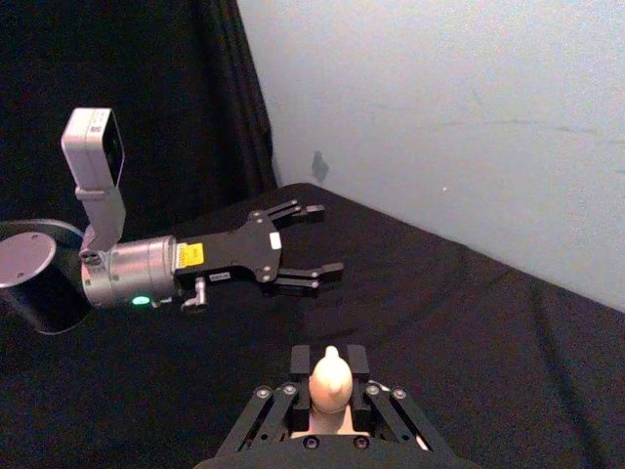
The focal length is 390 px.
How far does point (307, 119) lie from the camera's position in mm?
787

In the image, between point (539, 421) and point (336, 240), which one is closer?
point (539, 421)

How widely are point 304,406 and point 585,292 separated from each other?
0.42 meters

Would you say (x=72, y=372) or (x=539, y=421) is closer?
(x=539, y=421)

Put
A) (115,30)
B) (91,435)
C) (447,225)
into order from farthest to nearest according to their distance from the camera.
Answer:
(115,30) → (447,225) → (91,435)

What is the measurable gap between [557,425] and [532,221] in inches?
8.99

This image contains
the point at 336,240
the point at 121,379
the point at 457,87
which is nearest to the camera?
the point at 121,379

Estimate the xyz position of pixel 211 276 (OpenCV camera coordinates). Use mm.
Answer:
(-89, 37, 346)

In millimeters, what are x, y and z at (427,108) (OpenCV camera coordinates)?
(155, -168, 510)

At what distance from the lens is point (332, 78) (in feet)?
2.17

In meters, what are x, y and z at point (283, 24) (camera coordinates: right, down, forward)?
(-0.051, -0.398, 0.724)

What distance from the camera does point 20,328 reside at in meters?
0.52

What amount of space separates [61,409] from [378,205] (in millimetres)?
531

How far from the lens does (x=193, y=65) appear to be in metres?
0.86

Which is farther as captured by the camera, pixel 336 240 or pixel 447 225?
pixel 336 240

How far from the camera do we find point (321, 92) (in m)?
0.70

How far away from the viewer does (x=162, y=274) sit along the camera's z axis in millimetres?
333

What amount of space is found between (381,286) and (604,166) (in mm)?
262

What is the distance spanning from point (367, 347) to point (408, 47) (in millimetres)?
380

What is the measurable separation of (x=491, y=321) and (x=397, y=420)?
32.4cm

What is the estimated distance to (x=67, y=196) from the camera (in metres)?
0.80

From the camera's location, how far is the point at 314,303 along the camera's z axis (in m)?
0.48

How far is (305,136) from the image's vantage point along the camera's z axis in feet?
2.68
